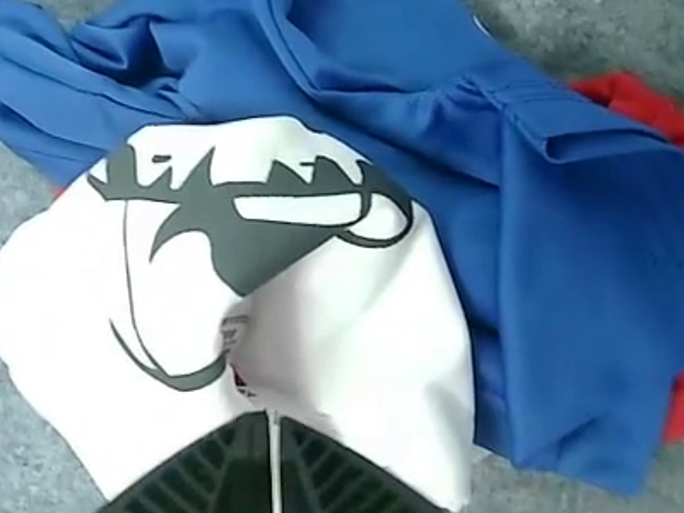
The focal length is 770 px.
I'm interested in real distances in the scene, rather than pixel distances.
* **the point at column 370, row 74–the point at column 50, row 69 distance:** 112 millimeters
* **deeper of the point at column 507, row 310 and the point at column 50, row 69:** The point at column 50, row 69
* **distance from camera to the point at column 259, row 464:** 120 millimeters
* **closest between the point at column 339, row 395 and the point at column 635, row 62:** The point at column 339, row 395
* **sensor-to-point at column 233, row 38 distance:** 252 millimeters
* **depth at the point at column 370, row 74:** 250 millimeters
